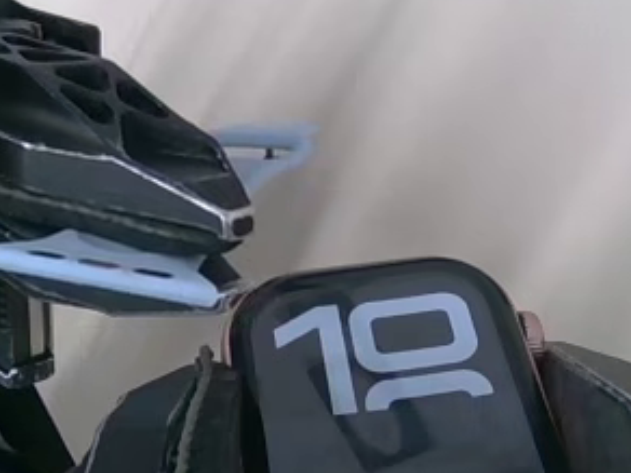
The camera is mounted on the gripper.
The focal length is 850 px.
> How far away does the surface at (119, 441) sit from the point where this was shot?
[A] 4.0 centimetres
[B] 7.7 centimetres
[C] 27.4 centimetres
[D] 14.5 centimetres
[B]
> Which of these is closer to the viewer: the surface at (102, 122) or the surface at (586, 68)?
[A] the surface at (102, 122)
[B] the surface at (586, 68)
[A]
> Determine the distance from the surface at (543, 52) to the surface at (586, 68).
1.5 centimetres
> Say how far the surface at (102, 122) is from the surface at (629, 277).
[A] 6.3 centimetres
[B] 2.1 centimetres
[C] 3.6 centimetres
[D] 11.0 centimetres
[D]
> I'd like to know which is nearer the camera: the surface at (96, 163) or the surface at (543, 52).
[A] the surface at (543, 52)
[B] the surface at (96, 163)
[B]
> please estimate depth for the surface at (629, 277)
[A] 17.3 centimetres
[B] 37.2 centimetres
[C] 80.1 centimetres
[D] 8.1 centimetres
[A]
> Give the depth of the surface at (184, 212) relative to the camera.
[A] 91.3 centimetres
[B] 22.1 centimetres
[C] 10.9 centimetres
[D] 44.9 centimetres
[C]
